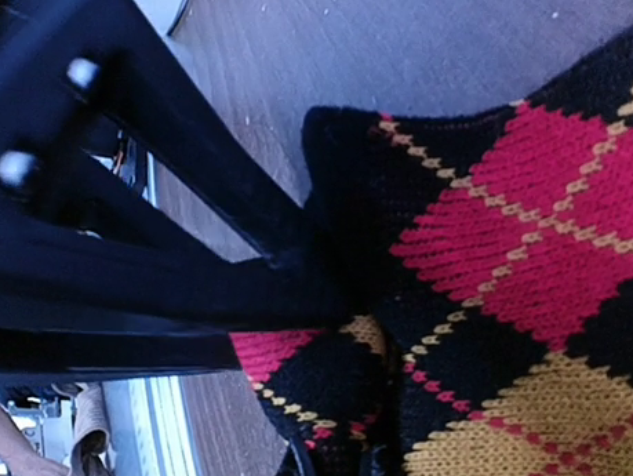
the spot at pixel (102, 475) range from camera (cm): 45.6
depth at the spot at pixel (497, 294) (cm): 7.0
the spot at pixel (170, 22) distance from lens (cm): 30.9
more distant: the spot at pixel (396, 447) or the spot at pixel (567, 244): spot at pixel (396, 447)
